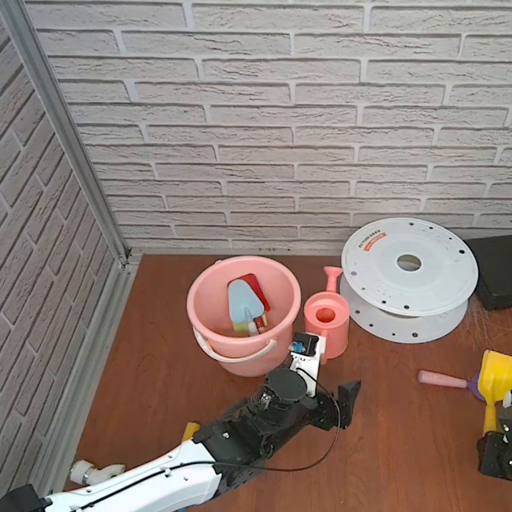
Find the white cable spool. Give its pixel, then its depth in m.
(404, 281), 1.042 m
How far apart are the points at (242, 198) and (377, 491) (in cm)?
71.2
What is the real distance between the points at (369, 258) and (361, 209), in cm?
15.3
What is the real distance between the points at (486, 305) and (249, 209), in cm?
61.5
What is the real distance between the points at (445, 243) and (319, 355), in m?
0.554
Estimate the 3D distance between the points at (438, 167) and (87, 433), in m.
0.929
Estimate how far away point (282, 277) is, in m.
0.946
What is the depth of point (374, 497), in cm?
84.6
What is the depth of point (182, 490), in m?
0.523
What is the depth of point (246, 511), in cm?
83.4
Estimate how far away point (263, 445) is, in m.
0.611
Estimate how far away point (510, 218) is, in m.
1.184
